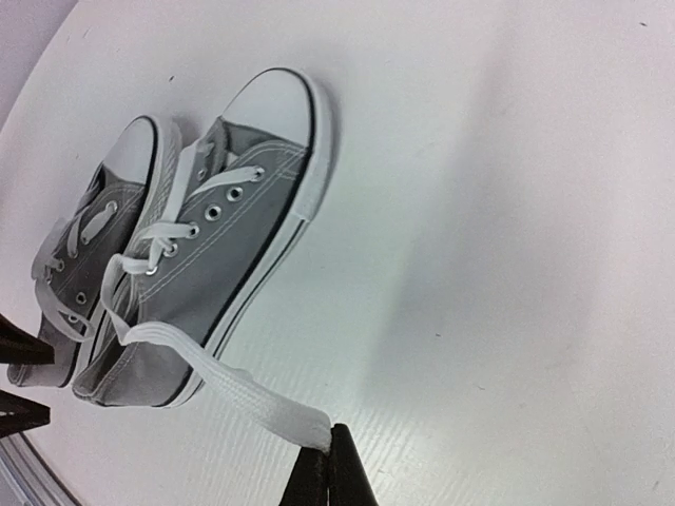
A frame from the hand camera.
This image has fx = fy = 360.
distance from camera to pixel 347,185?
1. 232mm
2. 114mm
1. 232mm
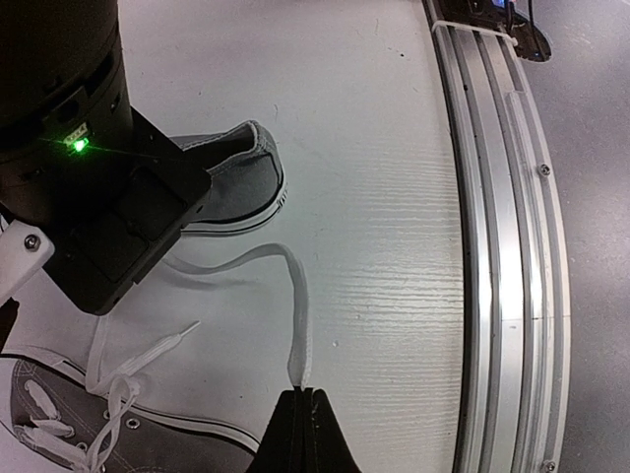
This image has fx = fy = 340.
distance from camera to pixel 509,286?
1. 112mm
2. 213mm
2. 213mm
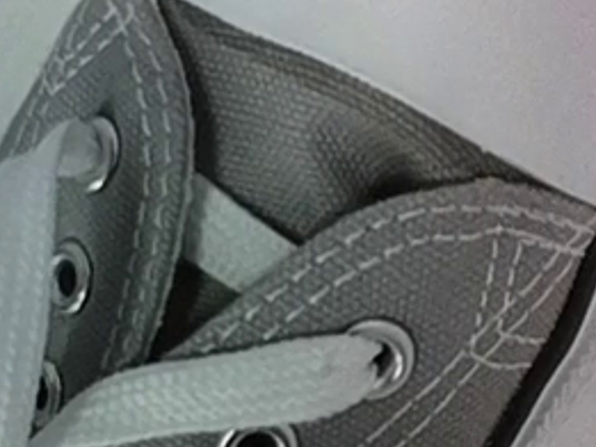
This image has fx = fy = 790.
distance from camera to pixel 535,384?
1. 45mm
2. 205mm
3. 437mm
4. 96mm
4. 96mm
